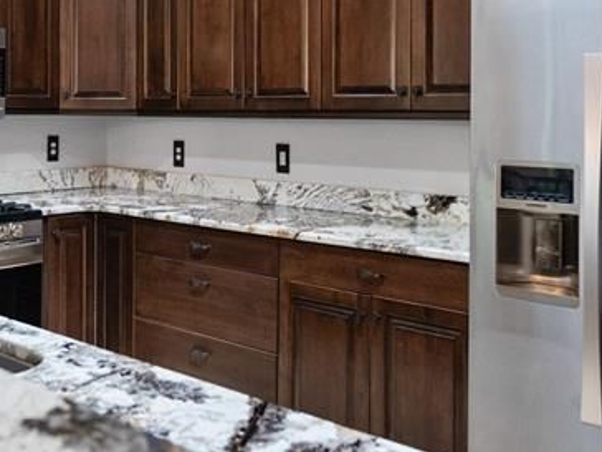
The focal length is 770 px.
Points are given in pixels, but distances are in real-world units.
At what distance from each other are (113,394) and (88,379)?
0.25 feet

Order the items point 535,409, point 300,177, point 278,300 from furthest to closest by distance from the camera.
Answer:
point 300,177, point 278,300, point 535,409

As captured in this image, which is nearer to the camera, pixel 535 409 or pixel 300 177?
pixel 535 409

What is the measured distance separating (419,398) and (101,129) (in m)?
2.46

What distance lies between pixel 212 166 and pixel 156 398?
294 cm

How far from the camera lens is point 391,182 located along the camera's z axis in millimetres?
3358

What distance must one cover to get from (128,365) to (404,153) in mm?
2282

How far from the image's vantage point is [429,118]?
2917mm

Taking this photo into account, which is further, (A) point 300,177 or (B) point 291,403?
(A) point 300,177

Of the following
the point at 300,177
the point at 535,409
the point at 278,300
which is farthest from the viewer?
the point at 300,177

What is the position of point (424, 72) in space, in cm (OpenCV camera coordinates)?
(44, -58, 289)

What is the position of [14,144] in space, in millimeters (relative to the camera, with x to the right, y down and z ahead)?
(-1503, -419, 3853)

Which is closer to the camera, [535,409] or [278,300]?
[535,409]

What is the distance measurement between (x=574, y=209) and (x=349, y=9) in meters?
1.28

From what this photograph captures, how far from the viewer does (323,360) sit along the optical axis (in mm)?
2889

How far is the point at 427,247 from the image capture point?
262cm

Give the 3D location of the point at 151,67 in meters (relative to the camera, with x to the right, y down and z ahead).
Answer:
(-0.74, -0.78, 3.68)

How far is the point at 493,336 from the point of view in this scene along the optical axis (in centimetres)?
237

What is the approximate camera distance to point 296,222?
3102 mm

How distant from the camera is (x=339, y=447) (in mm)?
940

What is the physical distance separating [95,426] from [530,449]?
6.52 ft

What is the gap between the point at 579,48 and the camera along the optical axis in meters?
2.12

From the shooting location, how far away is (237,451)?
35.8 inches
